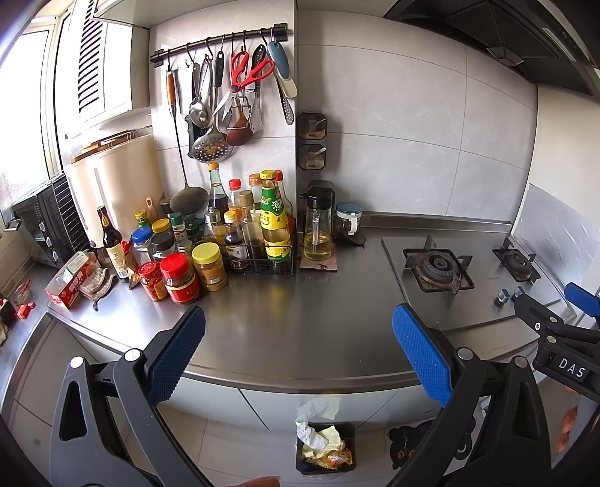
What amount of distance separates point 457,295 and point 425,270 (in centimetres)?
12.2

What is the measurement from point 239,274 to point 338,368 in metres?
0.360

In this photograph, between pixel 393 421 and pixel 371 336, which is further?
pixel 393 421

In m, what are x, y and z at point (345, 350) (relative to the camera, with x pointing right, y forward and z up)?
(0.090, 0.412, -0.214)

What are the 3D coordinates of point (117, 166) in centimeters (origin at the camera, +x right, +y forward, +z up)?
(-49.9, 46.1, 20.6)

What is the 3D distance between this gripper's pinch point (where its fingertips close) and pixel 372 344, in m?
0.368

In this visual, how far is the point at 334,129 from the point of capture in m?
0.659

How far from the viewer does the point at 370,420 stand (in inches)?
24.04

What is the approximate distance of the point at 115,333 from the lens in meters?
0.401

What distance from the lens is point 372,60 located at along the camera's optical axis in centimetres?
52.0

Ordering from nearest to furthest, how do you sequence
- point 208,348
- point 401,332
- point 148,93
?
point 401,332 < point 208,348 < point 148,93

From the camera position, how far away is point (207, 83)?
0.454 meters

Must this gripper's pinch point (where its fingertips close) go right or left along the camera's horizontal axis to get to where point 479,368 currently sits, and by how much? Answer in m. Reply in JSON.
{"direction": "right", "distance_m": 0.062}

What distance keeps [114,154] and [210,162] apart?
0.948ft

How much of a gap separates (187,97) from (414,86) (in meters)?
0.688

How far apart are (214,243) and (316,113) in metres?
0.443

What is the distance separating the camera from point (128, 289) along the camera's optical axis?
53.5cm

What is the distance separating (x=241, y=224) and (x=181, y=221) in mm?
170

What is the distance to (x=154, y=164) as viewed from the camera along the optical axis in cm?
59.0

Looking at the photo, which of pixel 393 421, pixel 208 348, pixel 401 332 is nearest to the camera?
pixel 401 332

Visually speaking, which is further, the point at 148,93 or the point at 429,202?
the point at 429,202

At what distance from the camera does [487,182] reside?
2.300 feet

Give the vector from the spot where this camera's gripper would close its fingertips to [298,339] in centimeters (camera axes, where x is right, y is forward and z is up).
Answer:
(-0.4, 30.8, -16.5)

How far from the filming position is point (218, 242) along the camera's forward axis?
57.0 centimetres

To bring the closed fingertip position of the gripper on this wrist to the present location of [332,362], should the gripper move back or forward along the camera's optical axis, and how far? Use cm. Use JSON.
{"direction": "forward", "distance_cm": 26.2}

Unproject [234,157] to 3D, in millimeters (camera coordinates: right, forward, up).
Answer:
(-182, 598, 236)
